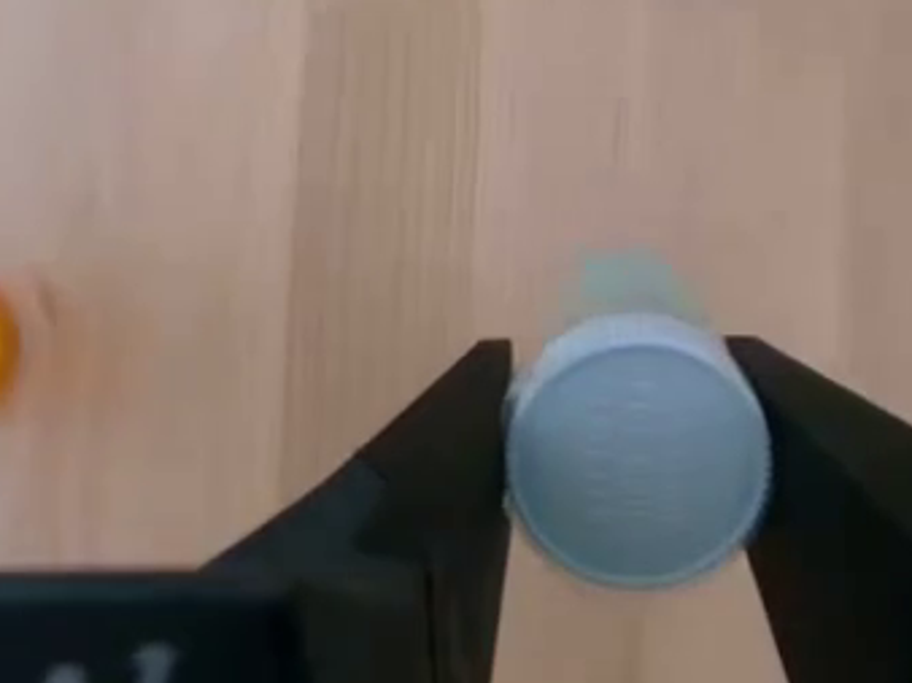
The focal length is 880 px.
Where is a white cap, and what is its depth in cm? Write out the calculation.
Position in the image: (635, 427)
Edges: (639, 314), (639, 587)
Apparent span = 587 - 314 = 273 px
Physical span ≈ 2.6 cm
Depth = focal length · physical span / apparent span = 880 · 2.6 / 273 = 8.4 cm
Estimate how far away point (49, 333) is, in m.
0.22
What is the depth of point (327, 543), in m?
0.06
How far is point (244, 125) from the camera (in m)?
0.23
